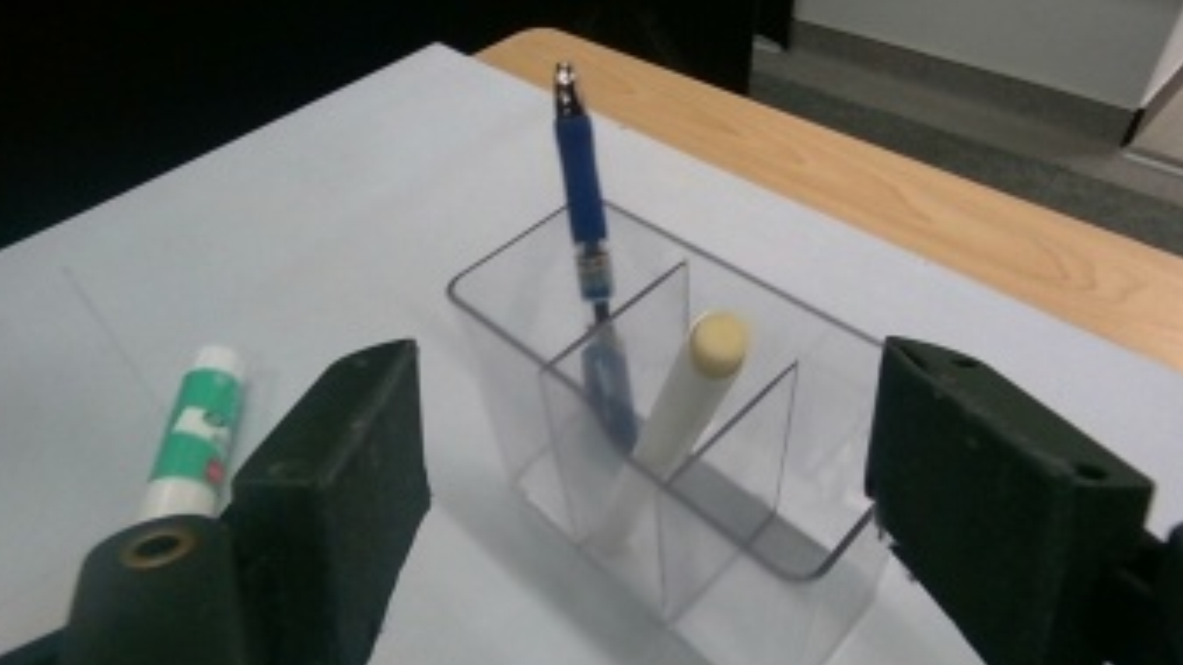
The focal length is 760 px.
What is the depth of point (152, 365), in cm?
36.2
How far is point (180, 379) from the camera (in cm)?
35.4
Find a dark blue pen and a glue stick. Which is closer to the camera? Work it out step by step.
Dark blue pen: at (572, 124), depth ~ 22.4 cm
Glue stick: at (187, 481), depth ~ 28.3 cm
Comparison: 22.4 < 28.3
Closer: dark blue pen
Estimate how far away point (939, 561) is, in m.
0.088
